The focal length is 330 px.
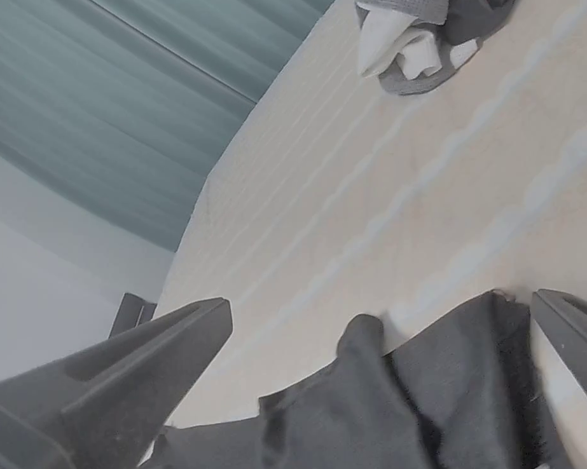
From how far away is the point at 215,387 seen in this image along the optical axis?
17.26 inches

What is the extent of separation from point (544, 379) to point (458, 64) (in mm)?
226

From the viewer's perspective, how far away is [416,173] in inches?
9.00

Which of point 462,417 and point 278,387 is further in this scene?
point 278,387

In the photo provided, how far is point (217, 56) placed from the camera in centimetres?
148.3

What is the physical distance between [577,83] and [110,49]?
197.4cm

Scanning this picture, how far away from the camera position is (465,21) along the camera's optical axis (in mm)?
189

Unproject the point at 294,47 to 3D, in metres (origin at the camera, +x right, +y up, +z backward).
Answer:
(-0.027, 0.875, -1.411)

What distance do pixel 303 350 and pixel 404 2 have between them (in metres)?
0.28

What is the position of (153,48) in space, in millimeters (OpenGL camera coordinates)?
(-758, 878, -1477)

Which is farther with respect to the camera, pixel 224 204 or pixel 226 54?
pixel 226 54

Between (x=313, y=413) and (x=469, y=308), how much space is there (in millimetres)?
137

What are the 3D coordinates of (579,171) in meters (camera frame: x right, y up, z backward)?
(0.130, 0.021, -0.114)

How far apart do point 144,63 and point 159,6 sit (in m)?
0.32

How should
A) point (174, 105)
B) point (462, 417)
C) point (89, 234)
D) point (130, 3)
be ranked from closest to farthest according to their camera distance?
point (462, 417) → point (130, 3) → point (174, 105) → point (89, 234)

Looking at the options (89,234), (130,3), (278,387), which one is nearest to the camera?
(278,387)

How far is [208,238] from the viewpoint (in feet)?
3.00

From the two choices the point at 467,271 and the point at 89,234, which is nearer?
the point at 467,271

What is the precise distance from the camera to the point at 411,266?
20.4 centimetres

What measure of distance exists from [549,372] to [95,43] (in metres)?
2.06

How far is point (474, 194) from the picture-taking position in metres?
0.17

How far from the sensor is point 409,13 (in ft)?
0.61

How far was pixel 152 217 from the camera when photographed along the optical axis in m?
2.43
